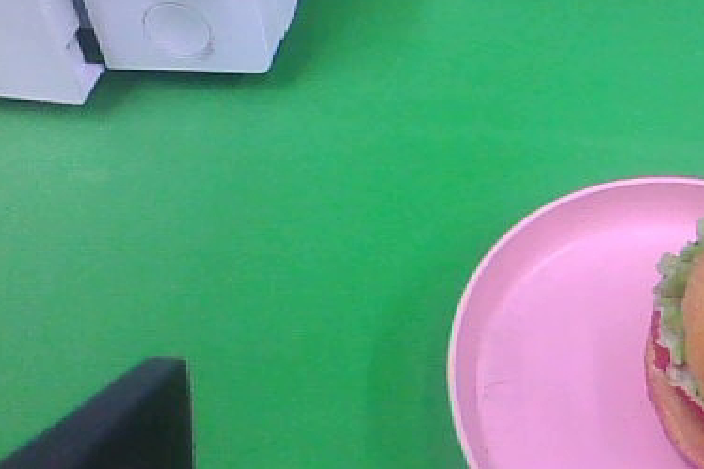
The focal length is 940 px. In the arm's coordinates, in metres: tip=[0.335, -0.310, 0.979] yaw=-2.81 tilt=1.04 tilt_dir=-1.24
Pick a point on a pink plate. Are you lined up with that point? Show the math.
Pink plate: pixel (548, 411)
Spot straight below the gripper: below the image
Offset right in the image ~ 0.038 m
Offset up in the image ~ 0.118 m
Image right, in the arm's axes = (cos(yaw), sin(yaw)) = (cos(-2.81), sin(-2.81)) = (-0.946, -0.326)
Image up, in the arm's axes = (-sin(yaw), cos(yaw)) = (0.326, -0.946)
Move = offset right * image right + offset up * image up = 0.038 * (-0.946, -0.326) + 0.118 * (0.326, -0.946) = (0.003, -0.124) m
Goal = tip + move = (0.335, -0.310) + (0.003, -0.124) = (0.338, -0.434) m
Distance to move = sqrt(0.003**2 + (-0.124)**2) = 0.124 m
Lined up (within 0.02 m)? 0.124 >= 0.02, so no
